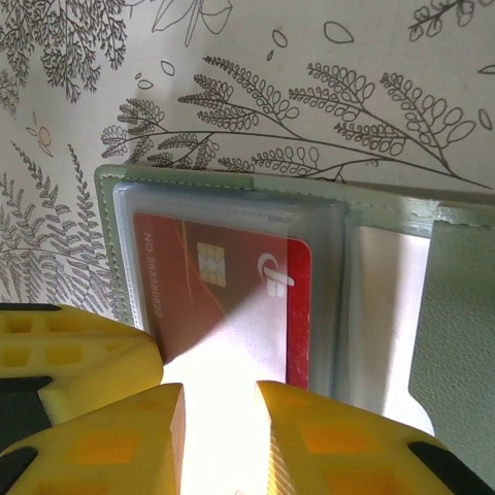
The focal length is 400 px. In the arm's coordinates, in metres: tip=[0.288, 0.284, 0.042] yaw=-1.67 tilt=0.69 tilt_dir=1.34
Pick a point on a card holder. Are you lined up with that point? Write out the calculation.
Card holder: at (476, 370)
Where the gripper would land if lowered straight down: (257, 368)
Gap right in the picture ≈ 0.046 m
Gap up in the picture ≈ 0.016 m
Picture right, in the arm's axes = (cos(yaw), sin(yaw)) = (cos(-1.67), sin(-1.67)) = (-0.099, -0.995)
Picture up, in the arm's axes = (-sin(yaw), cos(yaw)) = (0.995, -0.099)
Move = gap right * picture right + gap up * picture up = 0.046 * (-0.099, -0.995) + 0.016 * (0.995, -0.099) = (0.011, -0.047) m
Goal = tip + move = (0.288, 0.284) + (0.011, -0.047) = (0.299, 0.237) m
Length of the move = sqrt(0.011^2 + (-0.047)^2) = 0.048 m
Lined up (within 0.02 m)? 0.048 >= 0.02, so no
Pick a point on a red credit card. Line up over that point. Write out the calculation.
Red credit card: at (213, 278)
Where the gripper would land if lowered straight down: (257, 368)
Gap right in the picture ≈ -0.012 m
Gap up in the picture ≈ 0.022 m
Picture right, in the arm's axes = (cos(yaw), sin(yaw)) = (cos(-1.67), sin(-1.67)) = (-0.099, -0.995)
Picture up, in the arm's axes = (-sin(yaw), cos(yaw)) = (0.995, -0.099)
Move = gap right * picture right + gap up * picture up = -0.012 * (-0.099, -0.995) + 0.022 * (0.995, -0.099) = (0.023, 0.010) m
Goal = tip + move = (0.288, 0.284) + (0.023, 0.010) = (0.311, 0.294) m
Length of the move = sqrt(0.023^2 + 0.010^2) = 0.025 m
Already lined up (within 0.02 m)? 0.025 >= 0.02, so no
